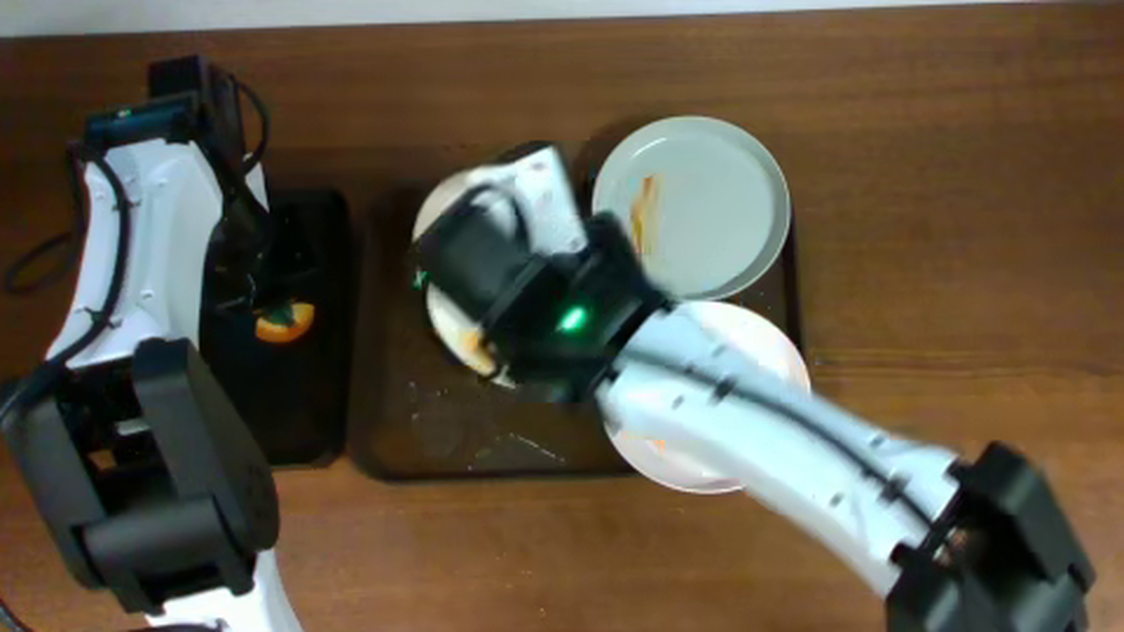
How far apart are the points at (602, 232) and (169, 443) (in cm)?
30.6
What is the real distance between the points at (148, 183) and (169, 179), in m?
0.011
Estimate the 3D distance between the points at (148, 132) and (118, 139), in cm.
1.8
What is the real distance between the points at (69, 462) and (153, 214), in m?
0.152
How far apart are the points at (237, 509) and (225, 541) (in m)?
0.021
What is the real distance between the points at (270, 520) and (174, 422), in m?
0.084
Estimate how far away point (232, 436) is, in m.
0.540
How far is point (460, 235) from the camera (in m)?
0.593
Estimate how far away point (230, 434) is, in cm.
53.7
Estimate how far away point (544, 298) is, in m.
0.611
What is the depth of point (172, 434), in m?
0.511
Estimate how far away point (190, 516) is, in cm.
52.8
